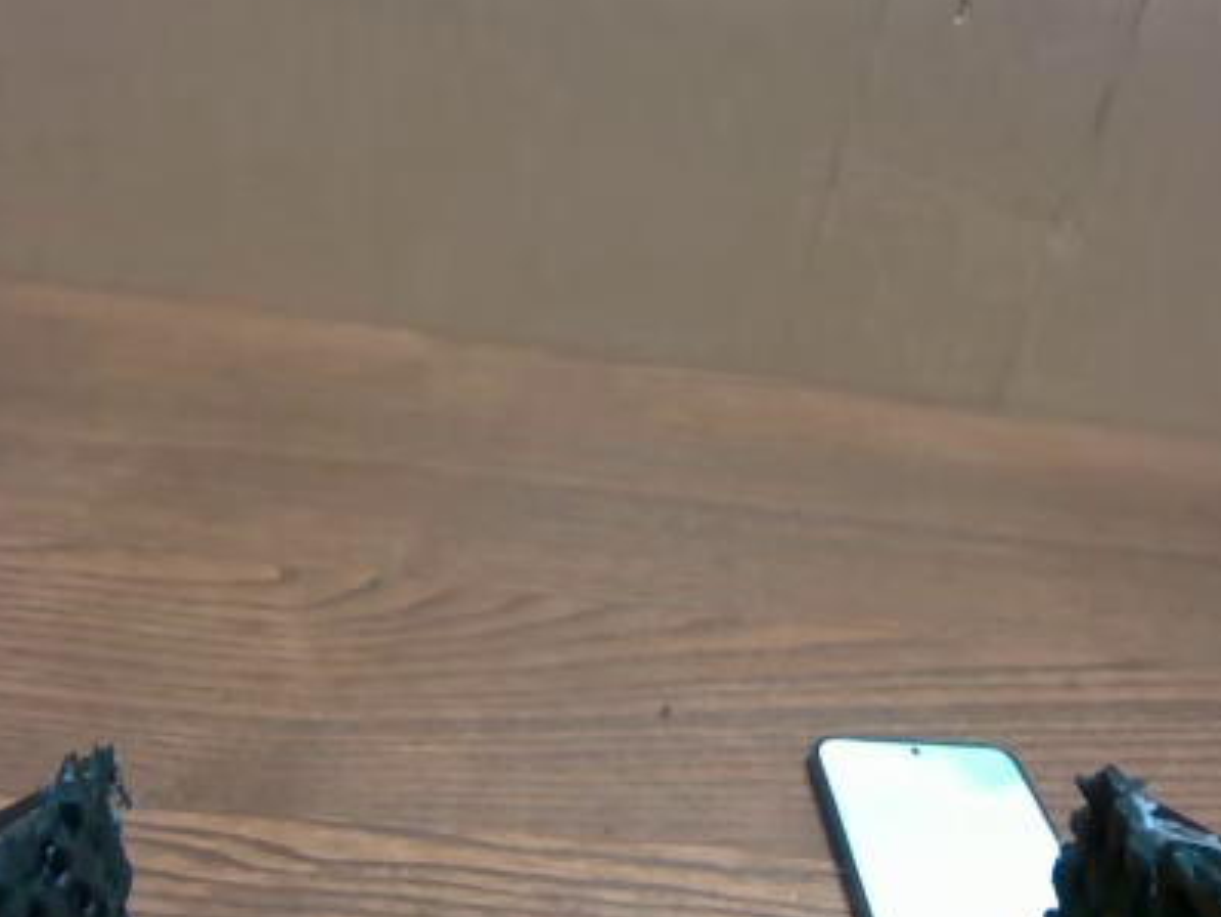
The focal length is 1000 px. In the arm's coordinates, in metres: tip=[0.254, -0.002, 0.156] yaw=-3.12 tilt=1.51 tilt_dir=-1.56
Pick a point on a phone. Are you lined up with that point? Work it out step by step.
Phone: at (943, 832)
Where the gripper would land if lowered vertically: below the image
Offset right in the image ≈ 0.137 m
Offset up in the image ≈ 0.152 m
Image right, in the arm's axes = (cos(yaw), sin(yaw)) = (cos(-3.12), sin(-3.12)) = (-1.000, -0.022)
Image up, in the arm's axes = (-sin(yaw), cos(yaw)) = (0.022, -1.000)
Move = offset right · image right + offset up · image up = 0.137 · (-1.000, -0.022) + 0.152 · (0.022, -1.000) = (-0.134, -0.155) m
Goal = tip + move = (0.254, -0.002) + (-0.134, -0.155) = (0.120, -0.157) m
Length of the move = √((-0.134)² + (-0.155)²) = 0.205 m
Lined up (within 0.02 m)? 0.205 ≥ 0.02, so no
